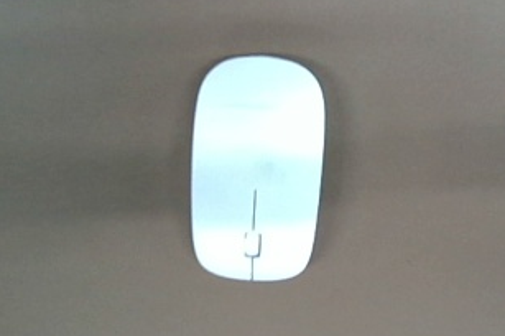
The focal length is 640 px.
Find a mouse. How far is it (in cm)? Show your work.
Position in the image: (259, 122)
Opposite edges: (251, 281), (262, 55)
Size in the image = √((262 - 251)² + (281 - 55)²) = 226 px
Actual size ≈ 11.1 cm
Depth = focal length × actual size / size in the image = 640 × 11.1 / 226 = 31.4 cm
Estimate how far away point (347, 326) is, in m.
0.34
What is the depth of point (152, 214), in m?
0.32
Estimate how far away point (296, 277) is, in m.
0.33
